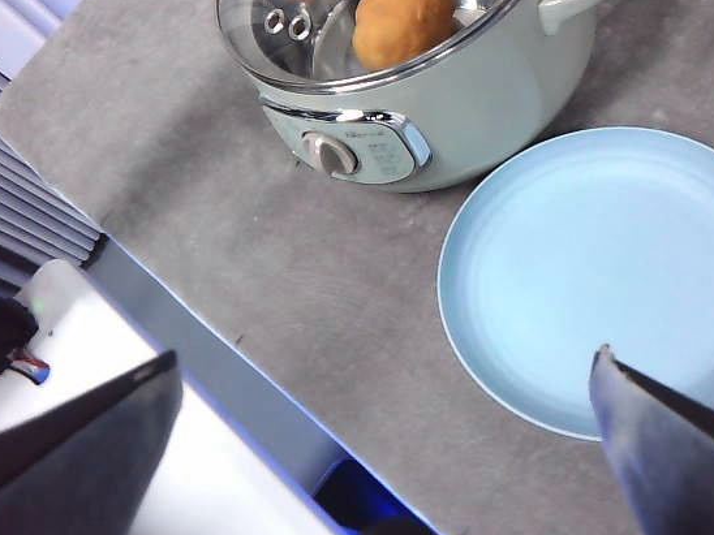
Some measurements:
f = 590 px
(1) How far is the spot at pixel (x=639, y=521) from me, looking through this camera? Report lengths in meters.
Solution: ~0.111 m
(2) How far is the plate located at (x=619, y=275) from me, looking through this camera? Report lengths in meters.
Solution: ~0.358 m
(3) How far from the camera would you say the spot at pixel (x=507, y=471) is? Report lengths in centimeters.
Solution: ~34.5 cm
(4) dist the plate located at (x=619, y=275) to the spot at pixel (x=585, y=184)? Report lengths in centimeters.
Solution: ~7.0 cm
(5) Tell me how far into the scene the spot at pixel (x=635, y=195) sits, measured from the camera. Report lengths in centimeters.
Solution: ~37.3 cm
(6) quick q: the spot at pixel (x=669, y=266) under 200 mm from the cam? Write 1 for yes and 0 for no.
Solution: 0
